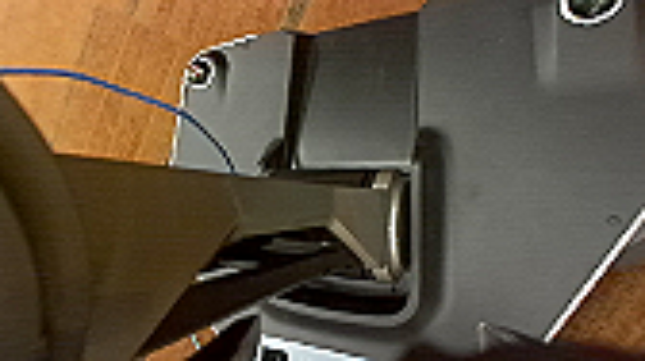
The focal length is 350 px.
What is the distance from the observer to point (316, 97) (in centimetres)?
52.9

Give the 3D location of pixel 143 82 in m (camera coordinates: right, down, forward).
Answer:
(-0.554, -0.305, 1.079)

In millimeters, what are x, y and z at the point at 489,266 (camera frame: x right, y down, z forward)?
(174, 90, 360)

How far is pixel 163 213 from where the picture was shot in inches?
4.90

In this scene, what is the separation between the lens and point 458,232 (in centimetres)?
37.5

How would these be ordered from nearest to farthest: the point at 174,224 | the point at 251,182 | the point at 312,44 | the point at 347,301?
the point at 174,224 → the point at 251,182 → the point at 347,301 → the point at 312,44

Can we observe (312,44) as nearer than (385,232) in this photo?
No

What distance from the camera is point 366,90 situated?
1.621ft

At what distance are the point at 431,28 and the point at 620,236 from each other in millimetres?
298

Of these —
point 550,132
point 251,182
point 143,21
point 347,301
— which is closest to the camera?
point 251,182

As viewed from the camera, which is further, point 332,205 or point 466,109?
point 466,109

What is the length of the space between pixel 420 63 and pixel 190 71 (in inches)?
14.72

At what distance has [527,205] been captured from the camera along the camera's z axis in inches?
14.03

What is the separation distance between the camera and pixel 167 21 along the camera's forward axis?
3.429 ft

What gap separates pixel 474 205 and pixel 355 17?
1.886ft

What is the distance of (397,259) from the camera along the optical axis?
0.33 m

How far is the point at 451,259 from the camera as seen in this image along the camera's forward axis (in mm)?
374

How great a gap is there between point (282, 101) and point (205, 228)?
39.5cm

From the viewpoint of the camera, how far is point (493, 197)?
0.37 meters

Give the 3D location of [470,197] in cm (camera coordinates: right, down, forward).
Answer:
(16.1, 1.9, 37.7)

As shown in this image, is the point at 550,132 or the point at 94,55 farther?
the point at 94,55

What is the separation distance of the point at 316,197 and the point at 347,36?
381 mm

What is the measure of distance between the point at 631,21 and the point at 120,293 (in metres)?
0.48
